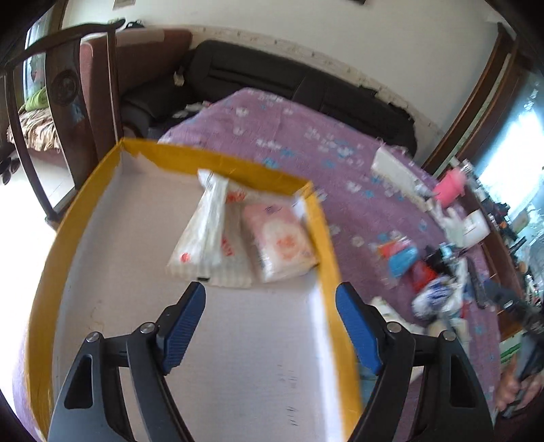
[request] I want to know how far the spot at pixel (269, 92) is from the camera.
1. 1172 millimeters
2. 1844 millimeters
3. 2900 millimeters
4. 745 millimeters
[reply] 1. 1172 millimeters
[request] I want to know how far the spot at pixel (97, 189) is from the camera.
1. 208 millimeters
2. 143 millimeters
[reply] 2. 143 millimeters
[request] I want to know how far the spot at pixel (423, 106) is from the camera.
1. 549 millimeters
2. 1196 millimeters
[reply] 2. 1196 millimeters
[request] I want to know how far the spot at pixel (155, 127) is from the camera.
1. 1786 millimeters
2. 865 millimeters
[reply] 2. 865 millimeters
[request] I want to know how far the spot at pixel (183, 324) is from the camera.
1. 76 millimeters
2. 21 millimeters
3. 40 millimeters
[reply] 1. 76 millimeters
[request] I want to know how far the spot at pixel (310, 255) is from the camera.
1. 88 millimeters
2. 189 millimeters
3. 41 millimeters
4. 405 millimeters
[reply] 2. 189 millimeters
